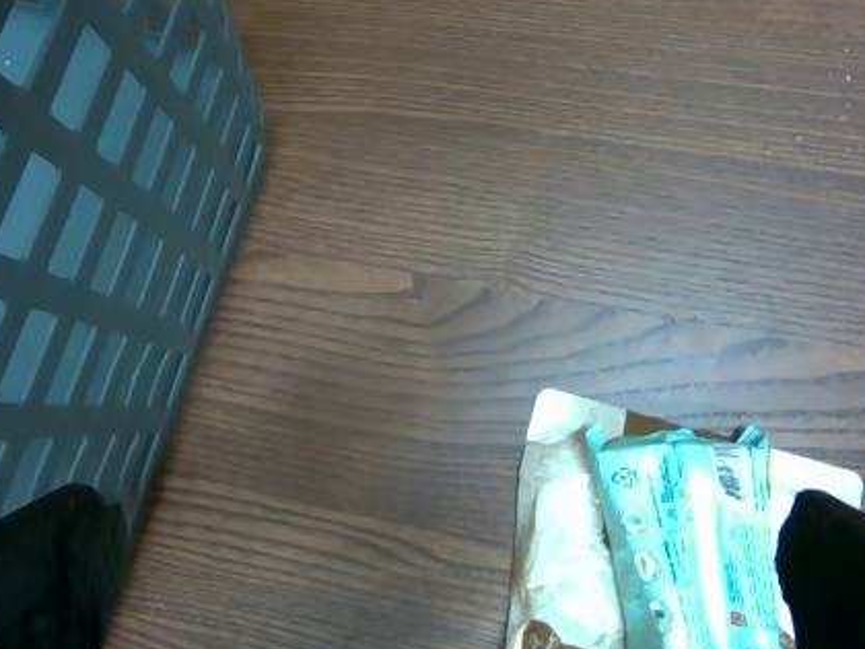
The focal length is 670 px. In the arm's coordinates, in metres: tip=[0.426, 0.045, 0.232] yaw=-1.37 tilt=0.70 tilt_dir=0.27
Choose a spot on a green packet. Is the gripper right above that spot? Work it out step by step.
Green packet: pixel (684, 483)
Where the gripper would land: (459, 477)
Error right in the picture ≈ 0.097 m
Error up in the picture ≈ 0.000 m
Picture right, in the arm's axes = (cos(yaw), sin(yaw)) = (cos(-1.37), sin(-1.37)) = (0.199, -0.980)
Picture up, in the arm's axes = (-sin(yaw), cos(yaw)) = (0.980, 0.199)
Move = error right × picture right + error up × picture up = 0.097 × (0.199, -0.980) + 0.000 × (0.980, 0.199) = (0.019, -0.095) m
Target = tip + move = (0.426, 0.045) + (0.019, -0.095) = (0.445, -0.050) m
Length of the move = √(0.019² + (-0.095)²) = 0.097 m
Lined up (within 0.02 m)? 0.097 ≥ 0.02, so no
